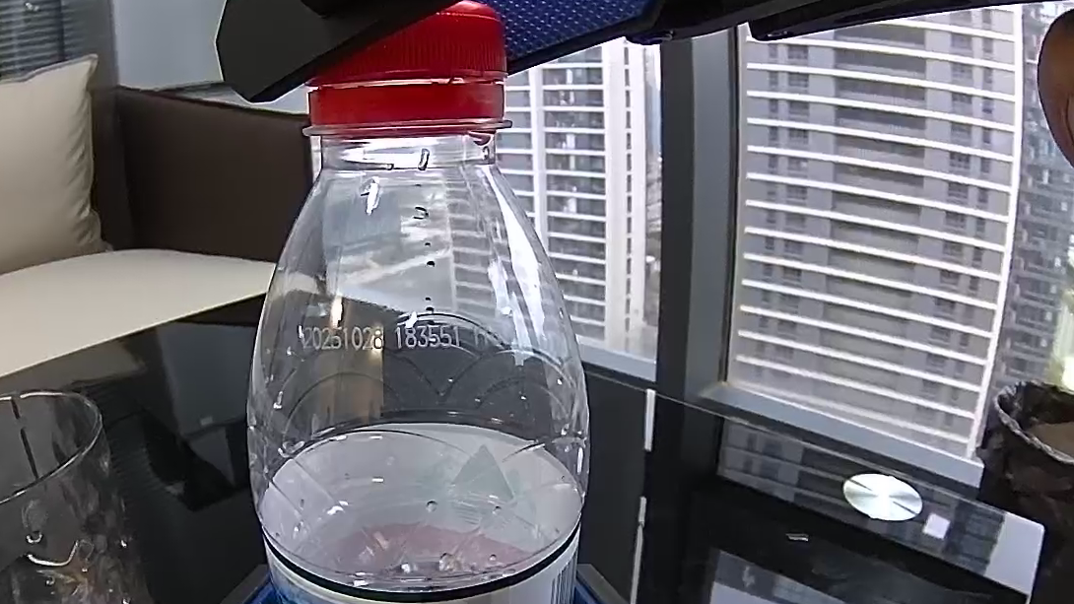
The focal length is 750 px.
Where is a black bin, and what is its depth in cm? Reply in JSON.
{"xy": [1056, 477], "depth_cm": 68.9}
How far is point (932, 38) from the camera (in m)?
0.904
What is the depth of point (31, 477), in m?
0.205
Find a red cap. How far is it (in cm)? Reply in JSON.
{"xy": [443, 68], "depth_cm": 8.8}
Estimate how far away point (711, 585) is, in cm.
25.1
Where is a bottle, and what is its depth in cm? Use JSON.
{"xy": [416, 374], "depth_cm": 9.4}
